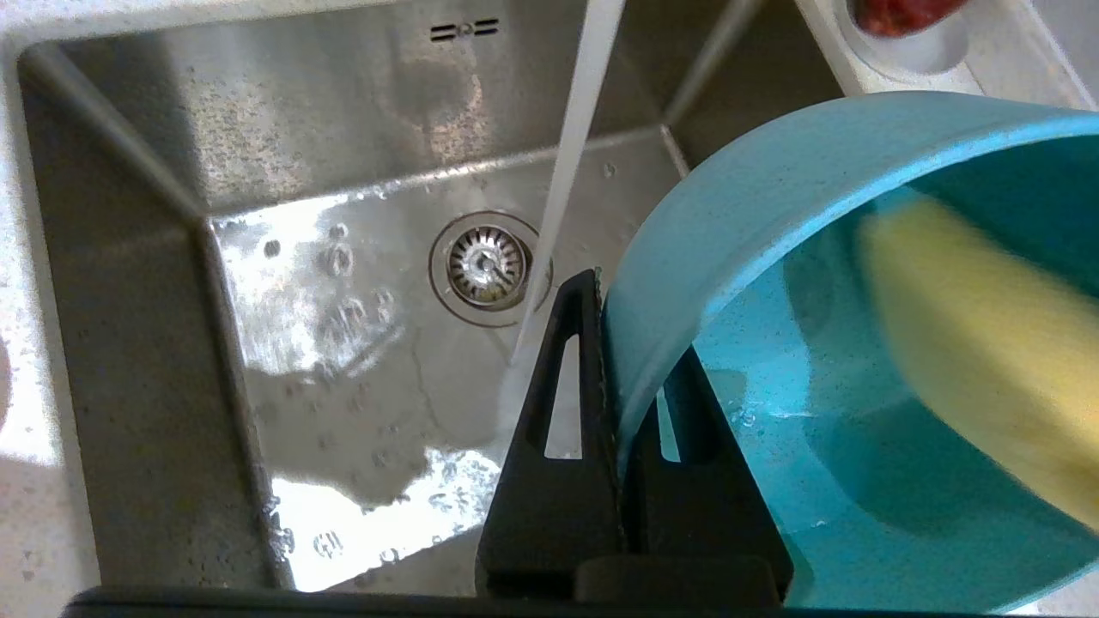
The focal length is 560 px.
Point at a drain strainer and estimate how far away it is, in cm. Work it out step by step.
Pixel: (482, 245)
Endpoints: (468, 321), (490, 212)
Size in pixels = √((490 - 468)² + (321 - 212)²) = 111 px
True size ≈ 10.9 cm
Distance = focal length × true size / size in pixels = 560 × 10.9 / 111 = 55.0 cm
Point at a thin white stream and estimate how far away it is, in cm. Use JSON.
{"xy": [593, 45], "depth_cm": 19.9}
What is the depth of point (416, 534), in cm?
45.3
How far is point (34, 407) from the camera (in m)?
0.244
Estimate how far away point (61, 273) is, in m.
0.270
